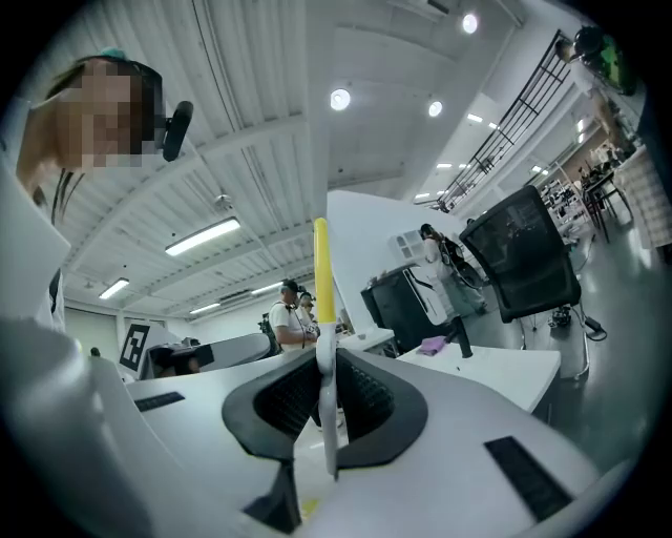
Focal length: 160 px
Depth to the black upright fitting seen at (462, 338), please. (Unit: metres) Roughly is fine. 0.48
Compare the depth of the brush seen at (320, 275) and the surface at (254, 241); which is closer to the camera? brush seen at (320, 275)
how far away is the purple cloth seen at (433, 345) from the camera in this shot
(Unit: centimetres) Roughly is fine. 68
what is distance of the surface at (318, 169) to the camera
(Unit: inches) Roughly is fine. 64
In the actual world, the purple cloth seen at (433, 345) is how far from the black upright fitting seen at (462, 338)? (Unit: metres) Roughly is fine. 0.23
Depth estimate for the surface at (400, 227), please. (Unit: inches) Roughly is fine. 134
